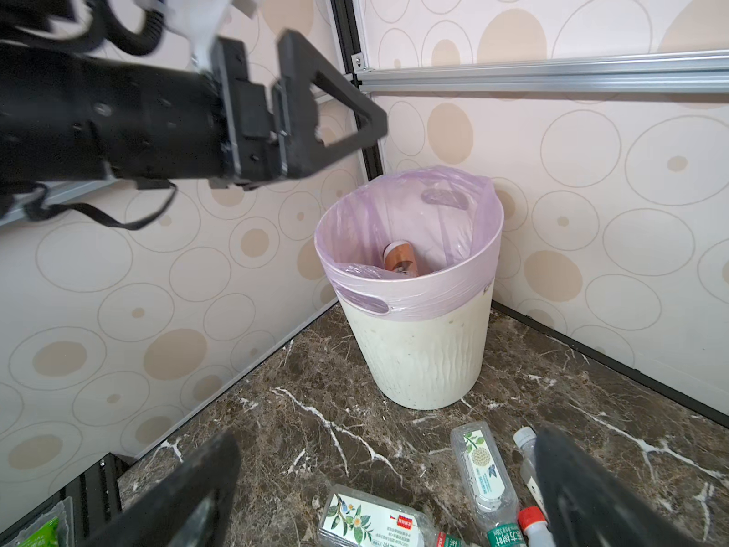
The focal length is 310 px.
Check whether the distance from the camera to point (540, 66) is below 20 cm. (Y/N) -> N
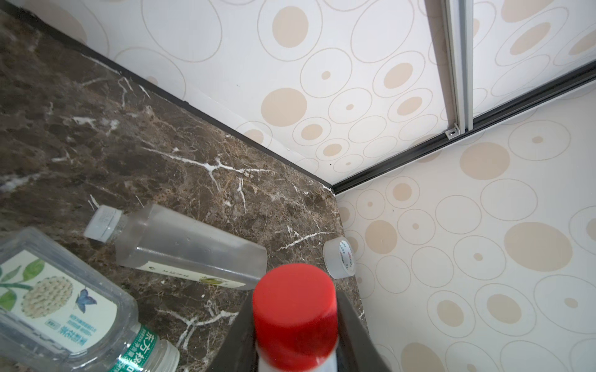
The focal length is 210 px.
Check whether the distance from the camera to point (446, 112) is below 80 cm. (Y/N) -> Y
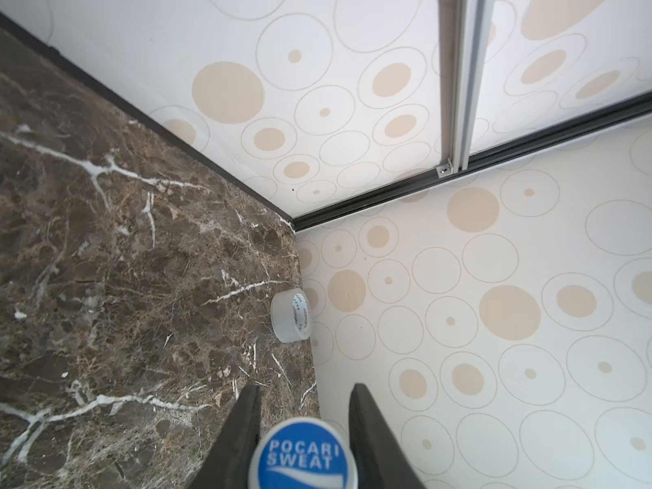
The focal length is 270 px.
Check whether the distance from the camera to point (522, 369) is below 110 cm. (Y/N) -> Y
